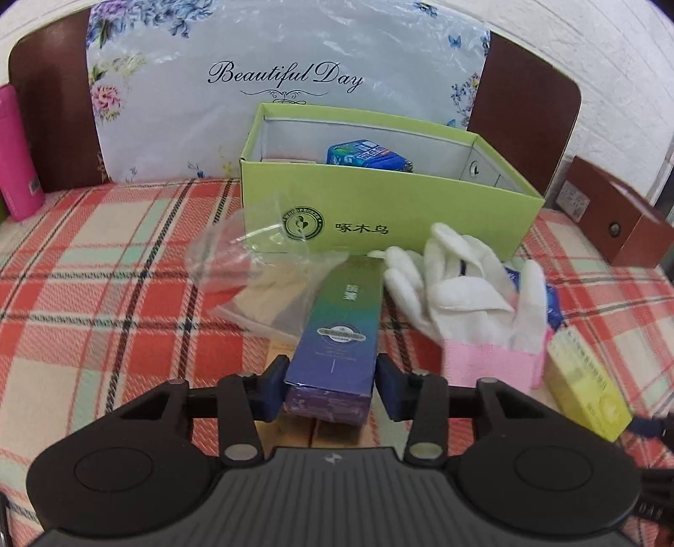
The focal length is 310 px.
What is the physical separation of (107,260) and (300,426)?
0.754ft

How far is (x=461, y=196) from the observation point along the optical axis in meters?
0.24

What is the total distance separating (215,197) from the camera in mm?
319

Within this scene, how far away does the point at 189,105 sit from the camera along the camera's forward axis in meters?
0.29

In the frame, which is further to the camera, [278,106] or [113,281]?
[278,106]

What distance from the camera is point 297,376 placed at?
0.12 metres

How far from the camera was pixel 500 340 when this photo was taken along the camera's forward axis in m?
0.20

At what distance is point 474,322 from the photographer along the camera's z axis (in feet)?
0.69

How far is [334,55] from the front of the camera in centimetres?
27.7

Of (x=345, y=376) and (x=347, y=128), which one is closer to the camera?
(x=345, y=376)

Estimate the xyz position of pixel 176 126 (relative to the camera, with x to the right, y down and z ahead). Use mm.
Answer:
(-187, -189, 305)

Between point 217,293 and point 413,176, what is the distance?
0.17 m

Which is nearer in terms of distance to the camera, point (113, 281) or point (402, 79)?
point (113, 281)

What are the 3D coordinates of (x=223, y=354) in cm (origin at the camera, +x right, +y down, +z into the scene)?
(-7.3, 4.7, 19.8)

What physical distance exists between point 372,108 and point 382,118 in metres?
0.02

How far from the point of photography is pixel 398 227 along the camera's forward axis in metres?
0.26

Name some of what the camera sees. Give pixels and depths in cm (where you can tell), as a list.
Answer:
- open green shoebox [379, 211]: 24.5 cm
- clear plastic bag [260, 273]
- blue pack [366, 156]: 26.0 cm
- long purple-to-green carton [337, 333]: 15.0 cm

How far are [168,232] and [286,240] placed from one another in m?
0.12
